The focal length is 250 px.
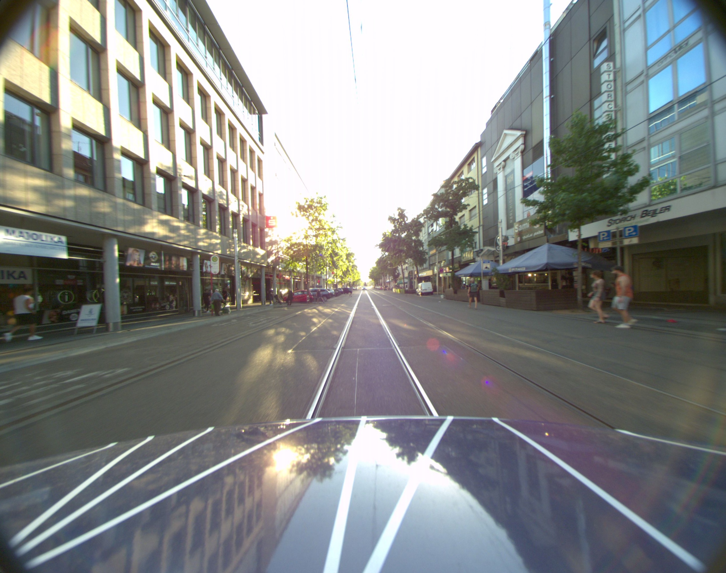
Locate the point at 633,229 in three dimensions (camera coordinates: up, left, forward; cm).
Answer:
(222, -1003, 949)

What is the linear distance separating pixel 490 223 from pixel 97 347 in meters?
29.4

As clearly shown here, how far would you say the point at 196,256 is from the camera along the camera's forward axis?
49.5 feet

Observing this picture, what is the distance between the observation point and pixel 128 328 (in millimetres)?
11631

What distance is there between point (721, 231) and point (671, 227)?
49.6 inches

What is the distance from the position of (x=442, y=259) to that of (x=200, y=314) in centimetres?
3592

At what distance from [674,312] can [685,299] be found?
149 centimetres

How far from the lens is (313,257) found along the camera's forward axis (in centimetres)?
2468

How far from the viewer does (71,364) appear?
6374 millimetres

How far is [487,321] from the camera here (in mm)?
10669

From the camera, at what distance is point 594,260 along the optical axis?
40.9 feet

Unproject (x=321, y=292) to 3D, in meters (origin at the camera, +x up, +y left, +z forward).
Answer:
(-0.37, 4.73, 27.86)

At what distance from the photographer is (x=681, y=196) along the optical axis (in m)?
10.5

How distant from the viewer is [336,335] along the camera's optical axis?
28.9 feet

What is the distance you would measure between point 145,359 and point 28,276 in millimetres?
8372

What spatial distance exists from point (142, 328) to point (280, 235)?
760 inches

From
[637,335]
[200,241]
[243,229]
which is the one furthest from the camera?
[243,229]

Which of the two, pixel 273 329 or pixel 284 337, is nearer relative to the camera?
pixel 284 337

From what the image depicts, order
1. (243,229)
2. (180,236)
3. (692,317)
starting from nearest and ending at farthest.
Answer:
1. (692,317)
2. (180,236)
3. (243,229)

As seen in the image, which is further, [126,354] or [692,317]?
[692,317]

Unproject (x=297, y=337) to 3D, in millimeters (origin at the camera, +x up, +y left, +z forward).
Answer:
(-1692, 2384, 9042)

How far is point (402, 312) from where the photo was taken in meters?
15.5

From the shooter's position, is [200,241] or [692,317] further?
[200,241]
